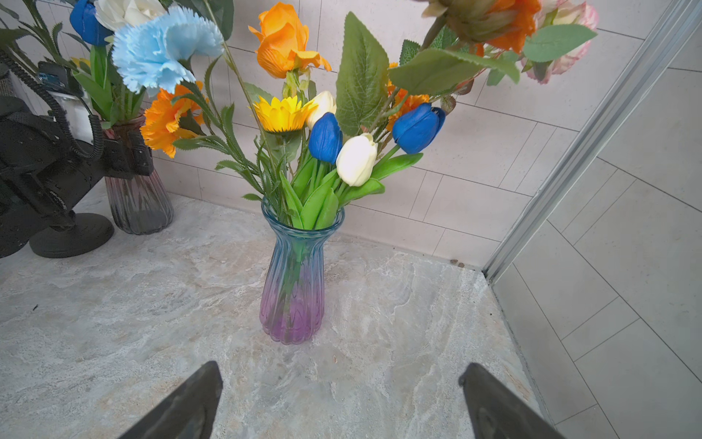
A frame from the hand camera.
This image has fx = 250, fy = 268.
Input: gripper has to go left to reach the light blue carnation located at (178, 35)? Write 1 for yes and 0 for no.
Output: 1
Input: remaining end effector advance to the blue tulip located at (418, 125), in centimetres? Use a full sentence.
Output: Depth-wise, along the approach, the blue tulip located at (418, 125) lies in front of the fingers by 15.7 centimetres.
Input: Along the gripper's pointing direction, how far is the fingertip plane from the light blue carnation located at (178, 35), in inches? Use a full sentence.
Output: Measured along the approach axis, the fingertips are short of the light blue carnation located at (178, 35) by 5.3 inches.
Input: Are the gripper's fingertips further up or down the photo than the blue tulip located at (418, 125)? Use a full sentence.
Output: The gripper's fingertips are further down in the photo.
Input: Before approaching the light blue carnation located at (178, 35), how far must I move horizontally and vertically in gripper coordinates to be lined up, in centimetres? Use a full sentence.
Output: To center the light blue carnation located at (178, 35) on the tool axis, the gripper moves 10.9 centimetres to the left and 12.3 centimetres up.
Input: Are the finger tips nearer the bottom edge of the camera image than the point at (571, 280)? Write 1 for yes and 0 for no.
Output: 1.
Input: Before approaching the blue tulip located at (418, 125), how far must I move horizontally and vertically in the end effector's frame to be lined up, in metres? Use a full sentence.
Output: Aligning the claw with the blue tulip located at (418, 125) in the gripper frame takes 0.062 metres to the right and 0.069 metres up.
